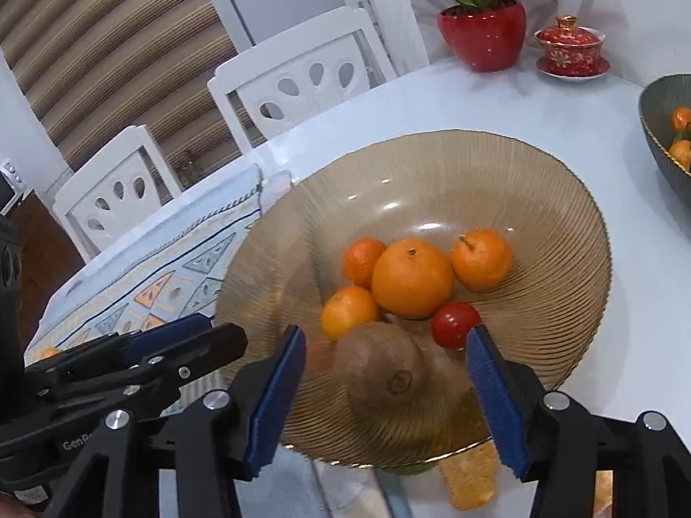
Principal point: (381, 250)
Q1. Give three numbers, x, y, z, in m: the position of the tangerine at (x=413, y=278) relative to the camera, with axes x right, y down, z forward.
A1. [0.019, 0.022, 0.231]

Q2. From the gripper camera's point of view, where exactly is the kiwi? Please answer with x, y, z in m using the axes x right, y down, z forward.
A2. [-0.003, 0.066, 0.193]

